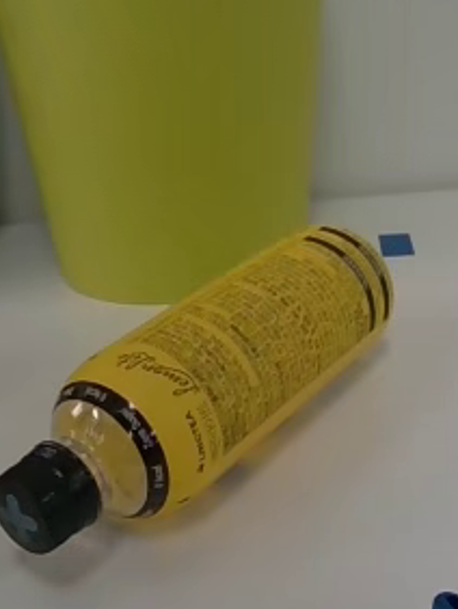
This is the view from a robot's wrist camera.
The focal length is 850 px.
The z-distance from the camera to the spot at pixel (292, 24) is 45.1 centimeters.
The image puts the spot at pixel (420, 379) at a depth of 39.3 centimeters.
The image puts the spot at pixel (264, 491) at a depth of 32.3 centimeters.
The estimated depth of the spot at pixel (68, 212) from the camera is 48.7 centimeters.
